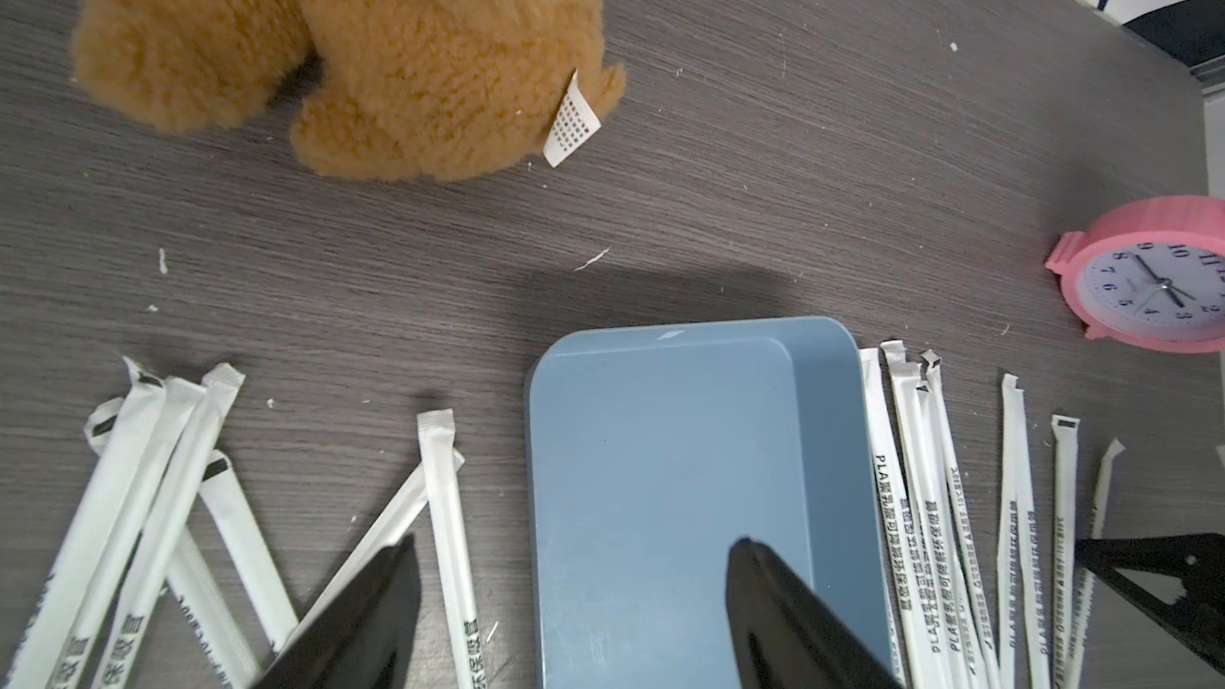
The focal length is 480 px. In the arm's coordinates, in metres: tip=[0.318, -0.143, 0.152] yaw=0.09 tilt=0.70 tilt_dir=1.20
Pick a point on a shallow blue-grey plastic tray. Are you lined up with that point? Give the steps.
Shallow blue-grey plastic tray: pixel (696, 431)
Where the gripper would land if it went straight down: (460, 470)
Error right in the image ≈ 0.128 m
Error up in the image ≈ 0.012 m
Image right, in the arm's axes = (cos(yaw), sin(yaw)) = (cos(0.09), sin(0.09)) = (0.996, 0.090)
Image up, in the arm's axes = (-sin(yaw), cos(yaw)) = (-0.090, 0.996)
Move = error right × image right + error up × image up = 0.128 × (0.996, 0.090) + 0.012 × (-0.090, 0.996) = (0.126, 0.023) m
Goal = tip + move = (0.318, -0.143) + (0.126, 0.023) = (0.444, -0.120) m
Length of the move = √(0.126² + 0.023²) = 0.128 m
Lined up (within 0.02 m)? 0.128 ≥ 0.02, so no
